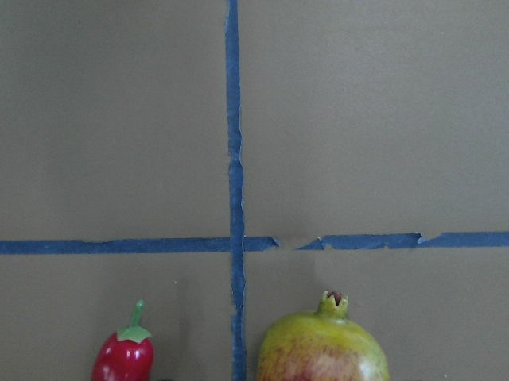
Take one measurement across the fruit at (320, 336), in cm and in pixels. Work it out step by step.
True size ~ 5.9 cm
Edges: (265, 336), (371, 336)
Apparent size = 371 - 265 = 106 px
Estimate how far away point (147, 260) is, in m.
0.255
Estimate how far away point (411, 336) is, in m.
0.241
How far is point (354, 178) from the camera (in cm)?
25.5
